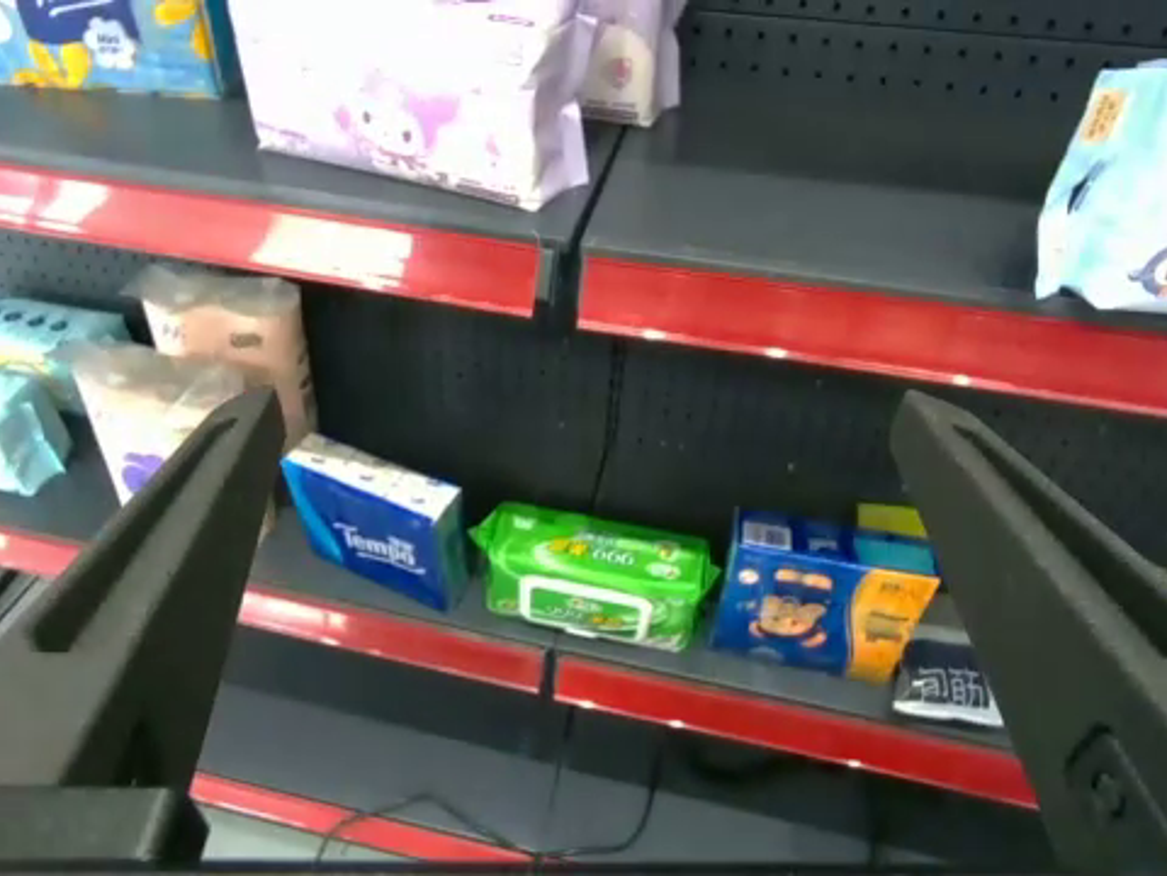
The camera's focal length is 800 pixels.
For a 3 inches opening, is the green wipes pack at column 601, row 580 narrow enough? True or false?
false

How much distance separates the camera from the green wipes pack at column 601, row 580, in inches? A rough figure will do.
25 inches

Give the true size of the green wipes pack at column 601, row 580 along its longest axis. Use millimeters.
174 millimeters

